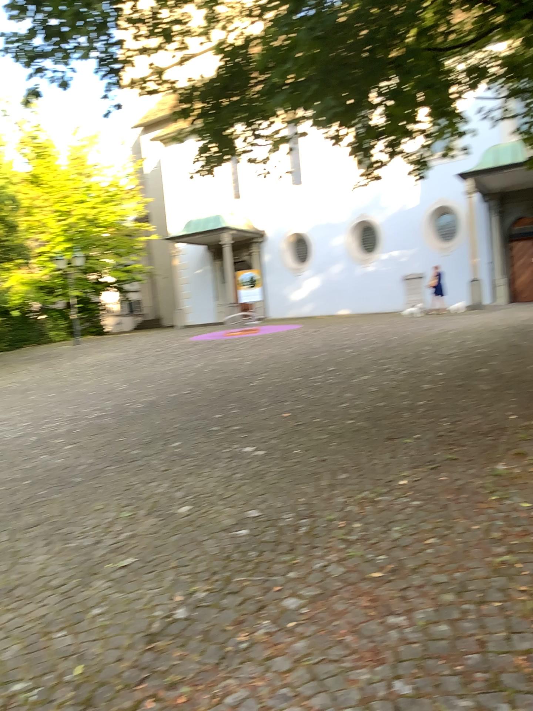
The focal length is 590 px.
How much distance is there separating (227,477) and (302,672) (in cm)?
245

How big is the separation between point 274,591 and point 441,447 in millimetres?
2386

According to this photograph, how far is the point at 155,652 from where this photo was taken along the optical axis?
230 cm

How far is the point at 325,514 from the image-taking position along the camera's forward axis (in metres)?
3.50

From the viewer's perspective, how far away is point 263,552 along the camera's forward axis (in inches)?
121

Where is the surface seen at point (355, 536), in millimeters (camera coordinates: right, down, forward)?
(476, 996, 3121)

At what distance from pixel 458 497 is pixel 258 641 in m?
1.68

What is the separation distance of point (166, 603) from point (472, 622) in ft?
4.31

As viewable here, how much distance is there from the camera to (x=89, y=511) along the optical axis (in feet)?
13.5

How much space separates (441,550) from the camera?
9.27 ft

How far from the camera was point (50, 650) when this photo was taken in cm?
244

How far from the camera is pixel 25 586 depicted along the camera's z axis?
309cm

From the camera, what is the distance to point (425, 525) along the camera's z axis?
314 cm

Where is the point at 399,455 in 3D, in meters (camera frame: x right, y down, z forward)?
(1.03, 0.83, 4.53)

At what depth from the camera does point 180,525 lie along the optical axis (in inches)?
142

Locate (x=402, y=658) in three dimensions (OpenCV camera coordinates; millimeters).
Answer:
(482, 1090, 2072)
